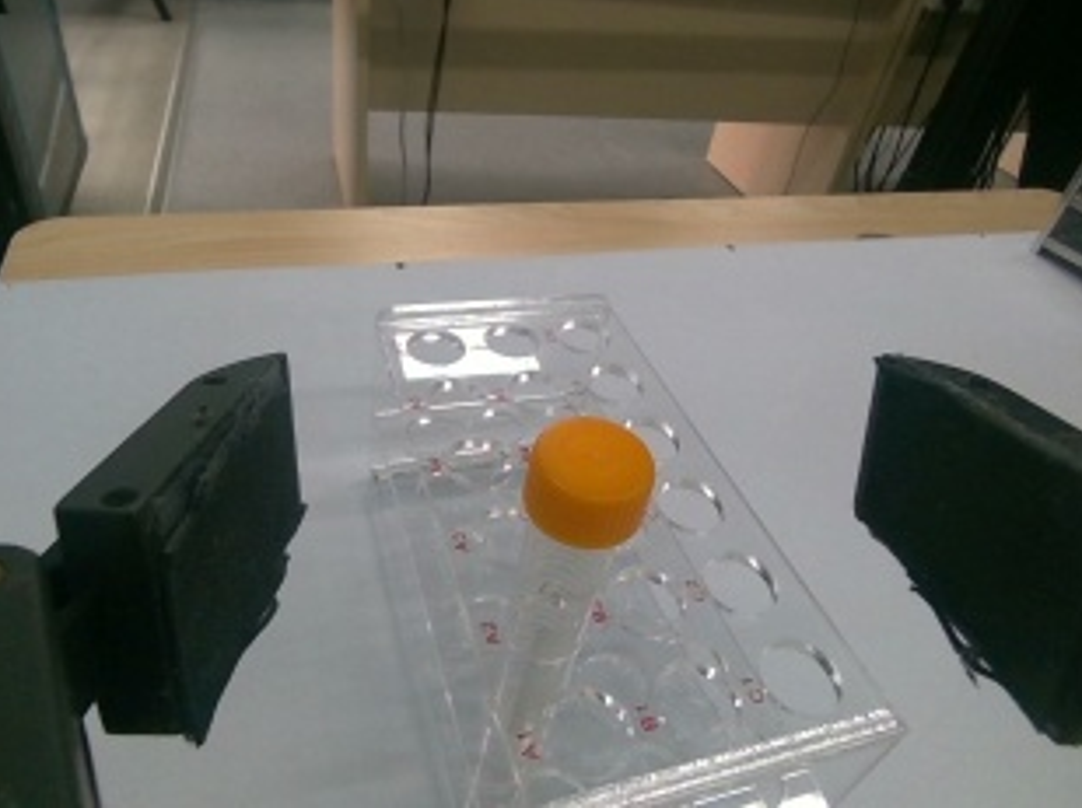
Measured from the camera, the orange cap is five inches away.
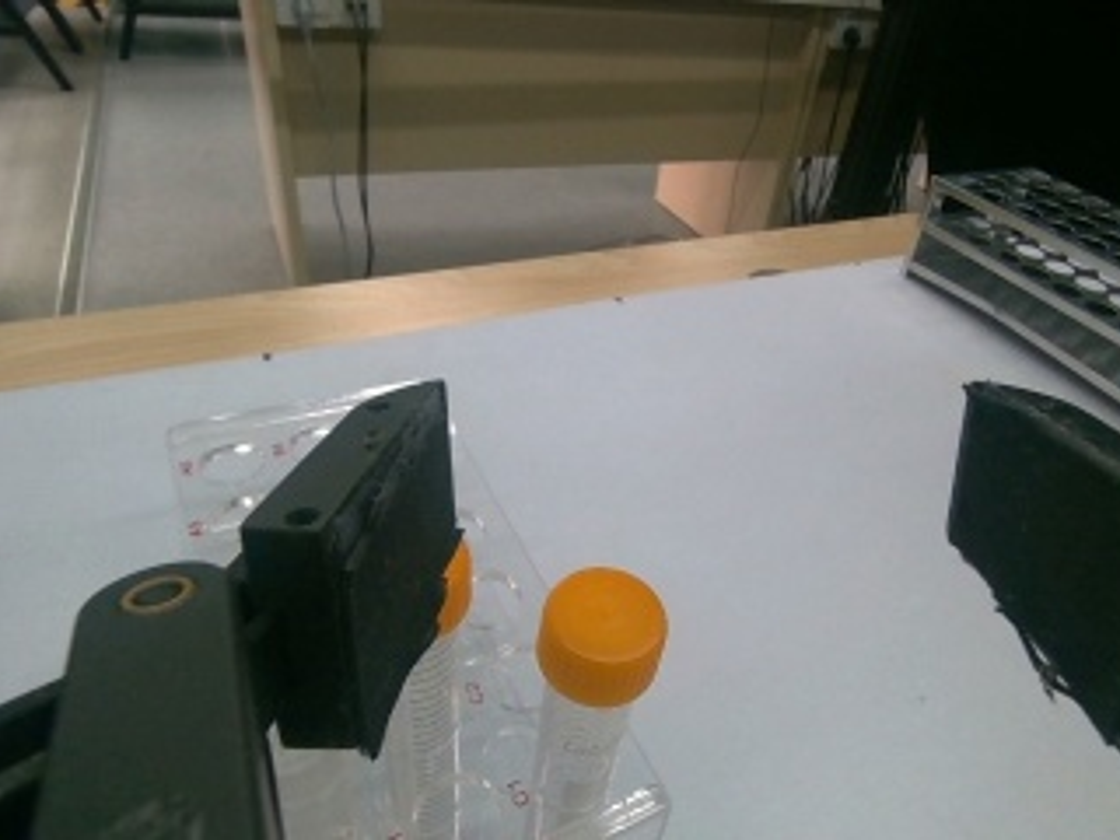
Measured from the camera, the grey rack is eighteen inches away.
